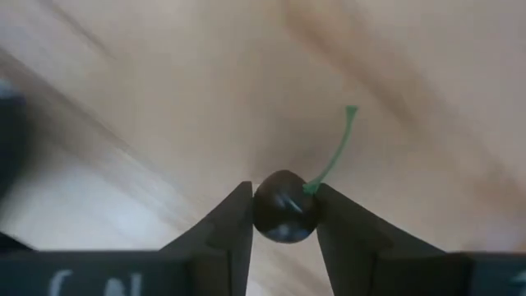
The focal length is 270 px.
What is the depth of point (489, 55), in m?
0.088
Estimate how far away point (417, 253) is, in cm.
4.8
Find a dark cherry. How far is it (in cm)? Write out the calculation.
Pixel: (285, 206)
Opposite edges: (258, 187), (312, 230)
Apparent size = sqrt((312 - 258)**2 + (230 - 187)**2) = 69 px
Physical size ~ 2.5 cm
Distance = focal length * physical size / apparent size = 270 * 2.5 / 69 = 9.8 cm
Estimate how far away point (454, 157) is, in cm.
10.2
